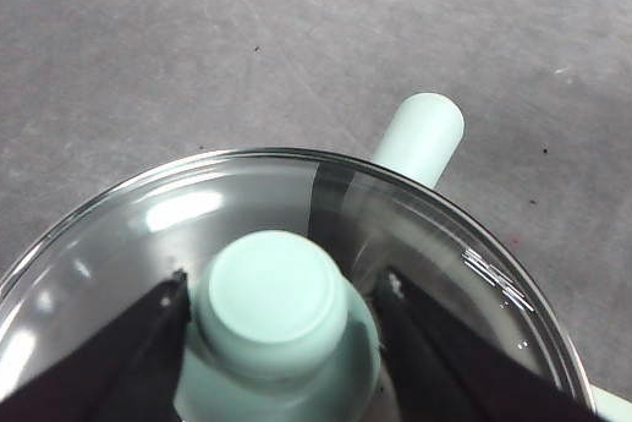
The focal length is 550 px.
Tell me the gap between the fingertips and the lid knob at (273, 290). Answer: about 1.3 cm
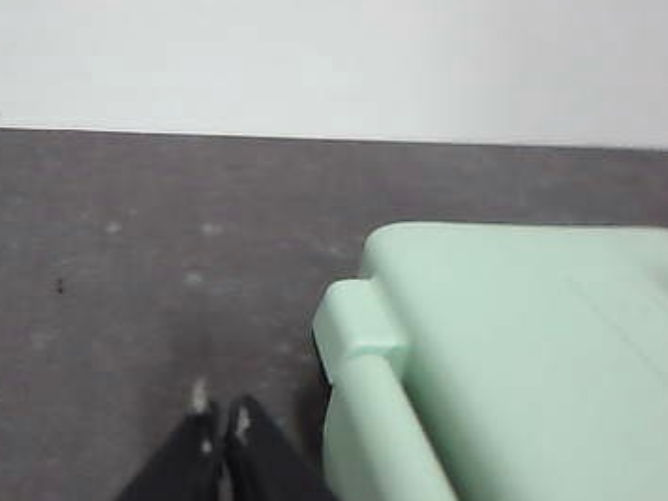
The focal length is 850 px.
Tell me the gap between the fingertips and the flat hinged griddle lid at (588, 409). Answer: about 16.6 cm
